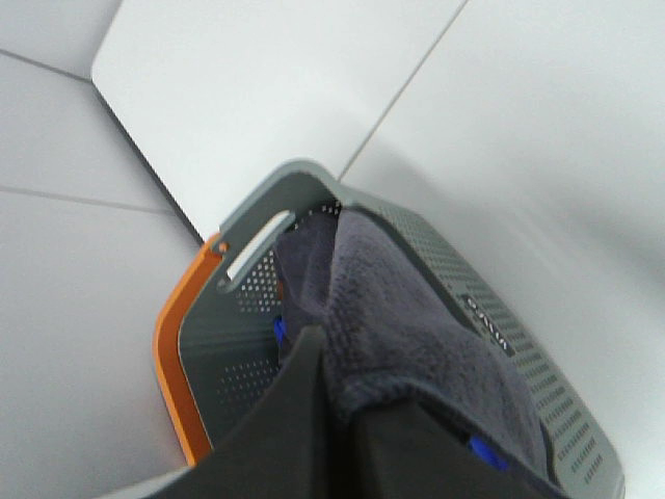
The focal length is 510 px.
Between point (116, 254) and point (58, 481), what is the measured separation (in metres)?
0.297

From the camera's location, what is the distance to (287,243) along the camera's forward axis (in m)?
0.500

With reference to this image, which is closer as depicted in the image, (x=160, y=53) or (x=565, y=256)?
(x=565, y=256)

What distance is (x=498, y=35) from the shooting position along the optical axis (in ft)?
1.726

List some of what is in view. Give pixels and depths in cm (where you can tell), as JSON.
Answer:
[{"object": "towel", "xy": [383, 301]}, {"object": "grey perforated basket", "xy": [488, 312], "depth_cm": 41.5}]

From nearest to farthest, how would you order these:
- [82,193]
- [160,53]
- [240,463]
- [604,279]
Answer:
1. [240,463]
2. [604,279]
3. [82,193]
4. [160,53]

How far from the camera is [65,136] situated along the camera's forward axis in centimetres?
78.5

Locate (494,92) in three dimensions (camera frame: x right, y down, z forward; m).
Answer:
(0.166, -0.137, 0.523)

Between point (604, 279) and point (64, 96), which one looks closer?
point (604, 279)

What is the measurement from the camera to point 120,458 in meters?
0.436

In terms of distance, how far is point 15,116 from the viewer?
746 mm

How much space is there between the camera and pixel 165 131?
830 millimetres

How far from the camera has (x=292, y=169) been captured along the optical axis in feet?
1.352

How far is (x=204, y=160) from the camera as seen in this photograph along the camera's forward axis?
0.771 meters

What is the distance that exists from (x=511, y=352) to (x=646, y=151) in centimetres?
21.5

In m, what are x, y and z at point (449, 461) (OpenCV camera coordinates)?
(0.015, 0.030, 0.067)

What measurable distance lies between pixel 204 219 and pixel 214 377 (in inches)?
11.77

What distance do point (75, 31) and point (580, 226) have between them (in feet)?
2.879
